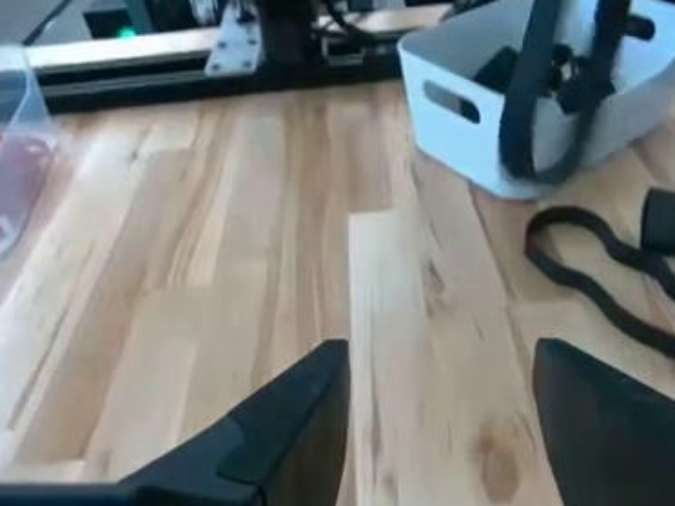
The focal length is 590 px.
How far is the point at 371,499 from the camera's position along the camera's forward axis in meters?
0.258

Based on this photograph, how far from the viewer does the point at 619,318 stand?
30.4cm

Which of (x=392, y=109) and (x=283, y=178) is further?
(x=392, y=109)

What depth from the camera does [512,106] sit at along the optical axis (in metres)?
0.329

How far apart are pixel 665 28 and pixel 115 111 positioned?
48.7cm

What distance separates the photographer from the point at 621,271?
0.338 meters

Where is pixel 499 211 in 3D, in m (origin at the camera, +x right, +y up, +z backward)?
(0.112, 0.029, -0.395)

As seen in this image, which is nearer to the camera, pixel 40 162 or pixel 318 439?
pixel 318 439

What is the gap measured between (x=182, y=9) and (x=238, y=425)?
2.190m

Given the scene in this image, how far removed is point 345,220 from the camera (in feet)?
1.347

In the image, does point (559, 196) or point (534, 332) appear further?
point (559, 196)

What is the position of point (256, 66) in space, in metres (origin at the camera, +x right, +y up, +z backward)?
(-0.075, 0.177, -0.571)

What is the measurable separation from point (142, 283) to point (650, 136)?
0.387 meters

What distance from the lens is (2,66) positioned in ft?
1.810

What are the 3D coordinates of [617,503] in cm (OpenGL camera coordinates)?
(3.6, -3.2, -7.1)

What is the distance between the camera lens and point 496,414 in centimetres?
27.9

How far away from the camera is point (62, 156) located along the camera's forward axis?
530 mm

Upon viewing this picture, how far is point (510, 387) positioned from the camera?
0.289m

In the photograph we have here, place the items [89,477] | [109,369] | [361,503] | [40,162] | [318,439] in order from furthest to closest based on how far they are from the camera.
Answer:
[40,162]
[109,369]
[89,477]
[361,503]
[318,439]

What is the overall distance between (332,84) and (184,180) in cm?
18.2

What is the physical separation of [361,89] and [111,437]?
0.379 meters

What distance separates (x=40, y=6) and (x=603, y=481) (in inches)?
166.53

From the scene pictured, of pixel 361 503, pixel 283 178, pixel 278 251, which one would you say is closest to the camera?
pixel 361 503
